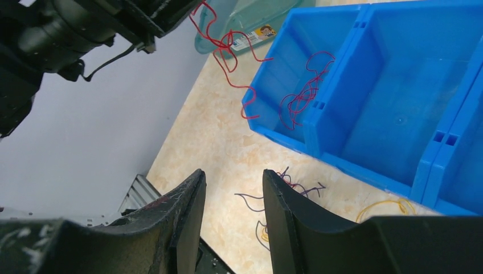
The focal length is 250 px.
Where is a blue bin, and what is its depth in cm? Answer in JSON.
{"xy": [391, 98], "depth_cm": 40.1}
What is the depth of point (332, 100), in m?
0.355
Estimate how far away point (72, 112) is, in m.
0.645
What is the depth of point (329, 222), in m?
0.070
